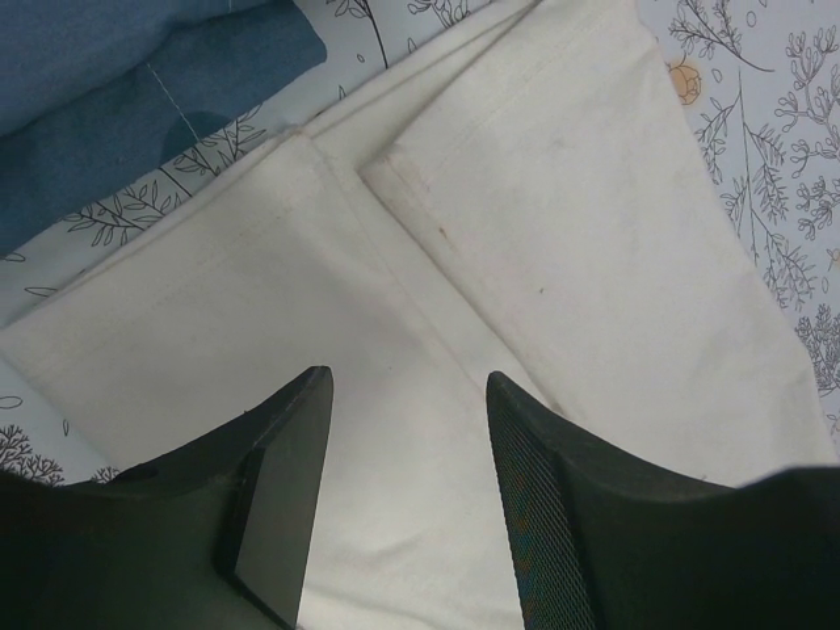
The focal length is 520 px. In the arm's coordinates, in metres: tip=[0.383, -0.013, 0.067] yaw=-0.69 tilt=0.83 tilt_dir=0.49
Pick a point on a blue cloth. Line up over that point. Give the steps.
Blue cloth: pixel (217, 68)
Spot straight below the gripper: (359, 353)
Error right in the picture ≈ -0.047 m
Error up in the picture ≈ 0.090 m
Picture right, in the arm's axes = (cos(yaw), sin(yaw)) = (cos(-0.69), sin(-0.69)) = (0.771, -0.637)
Picture up, in the arm's axes = (-sin(yaw), cos(yaw)) = (0.637, 0.771)
Move = error right * picture right + error up * picture up = -0.047 * (0.771, -0.637) + 0.090 * (0.637, 0.771) = (0.021, 0.099) m
Goal = tip + move = (0.383, -0.013) + (0.021, 0.099) = (0.404, 0.086) m
Distance to move = sqrt(0.021^2 + 0.099^2) = 0.101 m
Lined up to begin with (within 0.02 m)? 0.101 >= 0.02, so no
